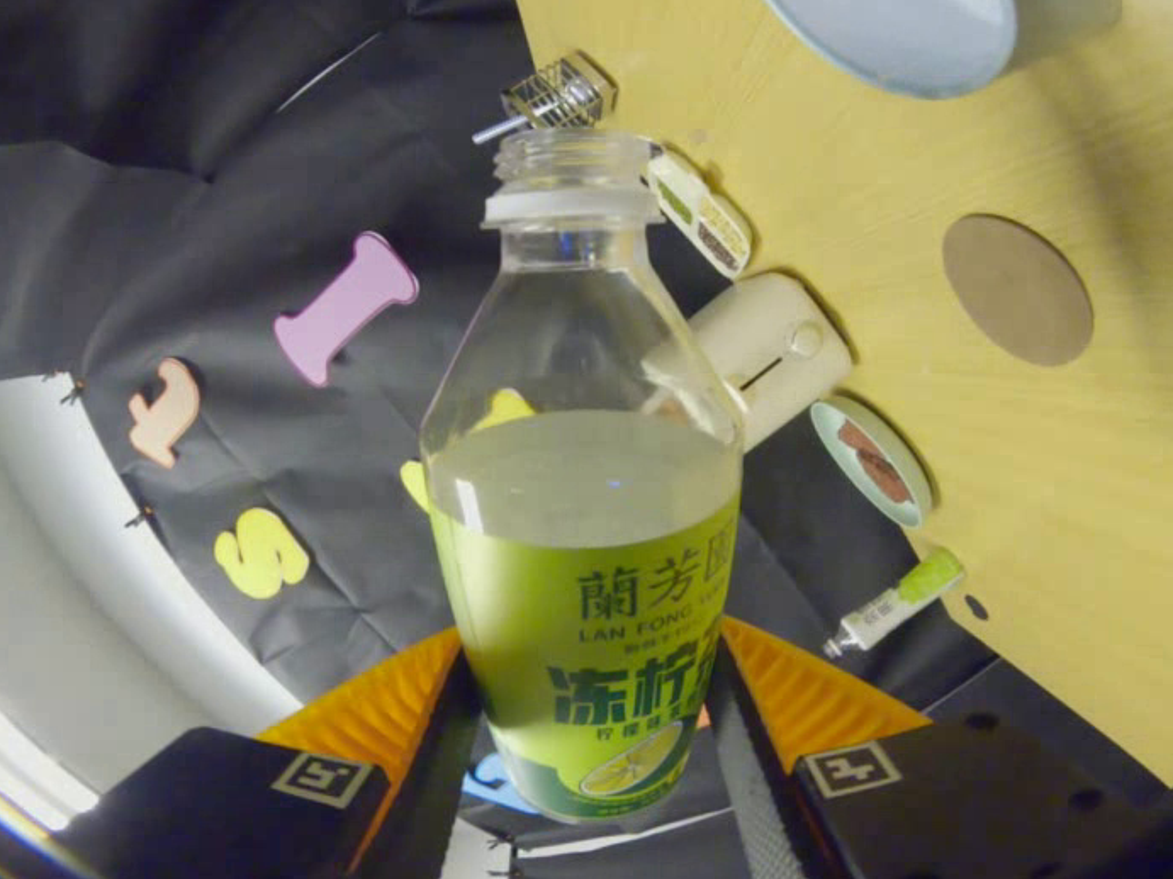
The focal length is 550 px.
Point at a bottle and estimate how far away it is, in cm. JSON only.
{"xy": [583, 443], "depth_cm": 8.0}
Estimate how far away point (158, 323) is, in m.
0.883
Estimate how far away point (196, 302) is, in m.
0.864
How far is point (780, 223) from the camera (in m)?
0.521
